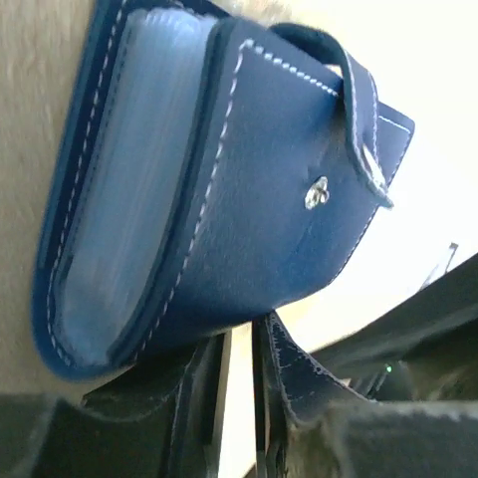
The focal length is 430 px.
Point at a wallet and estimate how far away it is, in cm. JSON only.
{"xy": [233, 146], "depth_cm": 7.3}
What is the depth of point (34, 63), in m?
0.07
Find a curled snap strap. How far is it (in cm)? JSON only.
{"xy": [313, 40], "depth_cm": 9.0}
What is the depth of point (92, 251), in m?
0.08
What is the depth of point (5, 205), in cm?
7.4
